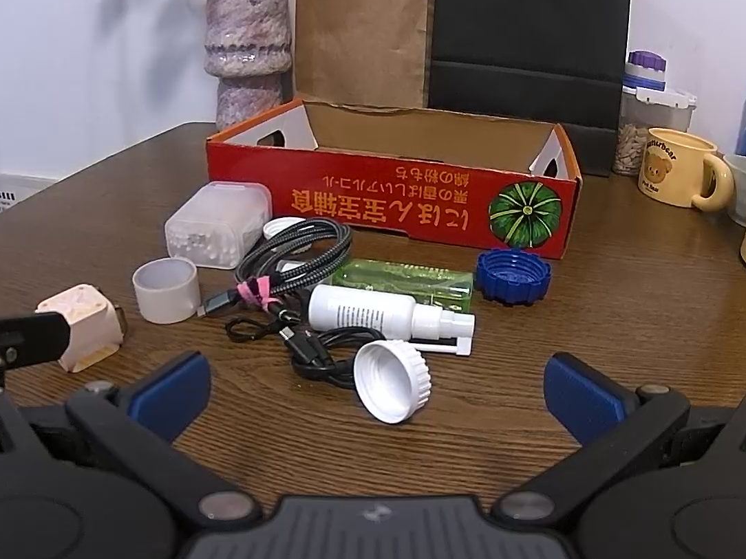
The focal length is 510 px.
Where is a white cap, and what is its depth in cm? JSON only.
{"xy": [392, 380], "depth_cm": 25.1}
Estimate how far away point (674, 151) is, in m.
0.540
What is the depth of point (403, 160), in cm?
41.4
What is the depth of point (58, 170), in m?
1.037
